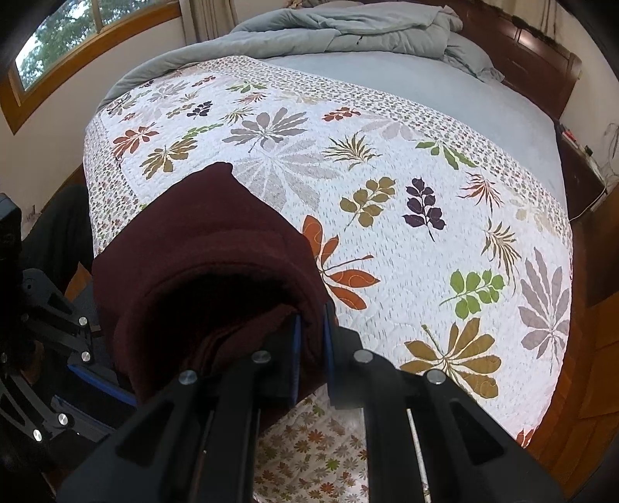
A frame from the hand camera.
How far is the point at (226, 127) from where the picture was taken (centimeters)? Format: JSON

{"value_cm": 44.9}

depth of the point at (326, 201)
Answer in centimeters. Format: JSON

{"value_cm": 31.3}

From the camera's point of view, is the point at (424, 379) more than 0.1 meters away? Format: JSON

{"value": false}

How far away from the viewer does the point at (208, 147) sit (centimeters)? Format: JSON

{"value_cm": 39.9}

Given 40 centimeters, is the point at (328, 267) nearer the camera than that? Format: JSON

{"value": true}

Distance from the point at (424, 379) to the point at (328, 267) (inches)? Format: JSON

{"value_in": 7.9}

